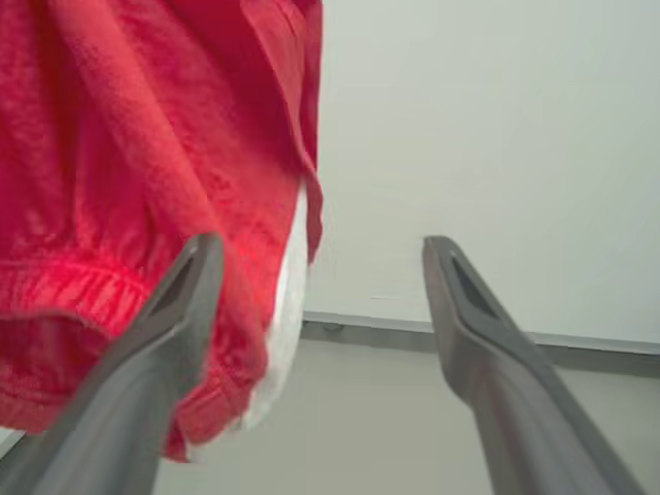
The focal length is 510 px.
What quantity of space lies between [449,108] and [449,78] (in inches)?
1.48

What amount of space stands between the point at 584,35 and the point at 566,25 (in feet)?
0.076

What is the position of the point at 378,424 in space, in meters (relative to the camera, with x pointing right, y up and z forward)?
(0.069, -0.252, 0.744)

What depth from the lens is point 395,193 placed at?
70.9 centimetres

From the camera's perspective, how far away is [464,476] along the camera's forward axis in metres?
0.660

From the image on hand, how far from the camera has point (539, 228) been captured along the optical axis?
674 mm

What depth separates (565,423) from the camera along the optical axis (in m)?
0.068

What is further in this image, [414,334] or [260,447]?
[414,334]

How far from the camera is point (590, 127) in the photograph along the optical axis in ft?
1.958

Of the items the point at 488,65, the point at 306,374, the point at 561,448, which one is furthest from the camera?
the point at 306,374

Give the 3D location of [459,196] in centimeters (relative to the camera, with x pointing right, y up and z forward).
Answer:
(17.5, 7.0, 68.4)

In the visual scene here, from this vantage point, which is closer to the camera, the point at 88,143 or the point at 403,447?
the point at 88,143

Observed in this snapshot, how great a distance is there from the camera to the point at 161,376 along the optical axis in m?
0.079

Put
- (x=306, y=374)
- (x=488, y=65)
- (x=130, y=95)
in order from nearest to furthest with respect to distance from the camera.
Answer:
(x=130, y=95)
(x=488, y=65)
(x=306, y=374)

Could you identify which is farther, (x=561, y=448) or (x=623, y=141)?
(x=623, y=141)

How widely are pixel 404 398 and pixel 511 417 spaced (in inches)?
29.17

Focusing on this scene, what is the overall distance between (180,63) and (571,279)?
2.210 ft

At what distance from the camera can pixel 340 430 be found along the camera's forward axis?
741mm

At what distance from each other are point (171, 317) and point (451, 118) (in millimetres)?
607

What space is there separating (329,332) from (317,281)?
0.492 feet

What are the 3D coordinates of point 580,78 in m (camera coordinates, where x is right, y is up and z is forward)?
(0.287, 0.194, 0.574)

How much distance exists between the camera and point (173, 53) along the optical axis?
137 mm

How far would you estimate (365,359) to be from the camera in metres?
0.858
